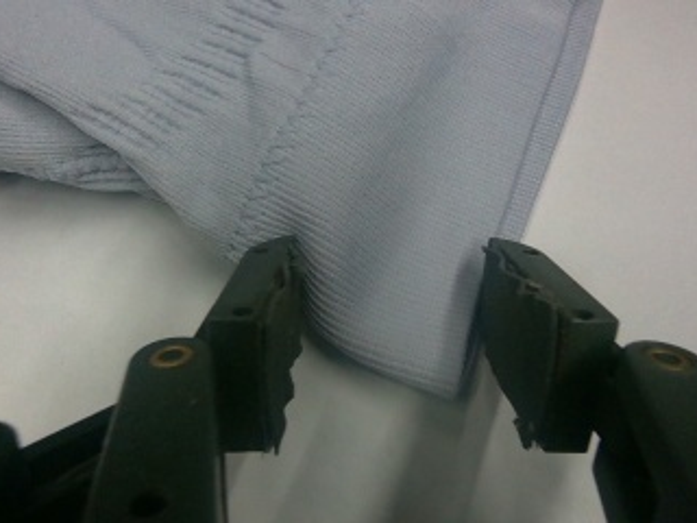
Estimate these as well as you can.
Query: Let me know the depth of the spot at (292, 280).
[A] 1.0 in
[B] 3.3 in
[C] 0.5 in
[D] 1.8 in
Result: [B] 3.3 in
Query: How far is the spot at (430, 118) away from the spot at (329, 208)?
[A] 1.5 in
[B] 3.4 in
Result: [A] 1.5 in
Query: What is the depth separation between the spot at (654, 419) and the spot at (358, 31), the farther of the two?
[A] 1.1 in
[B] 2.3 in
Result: [B] 2.3 in
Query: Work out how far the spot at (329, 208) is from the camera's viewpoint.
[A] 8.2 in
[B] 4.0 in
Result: [B] 4.0 in
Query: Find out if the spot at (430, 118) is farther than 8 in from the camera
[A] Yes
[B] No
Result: [B] No
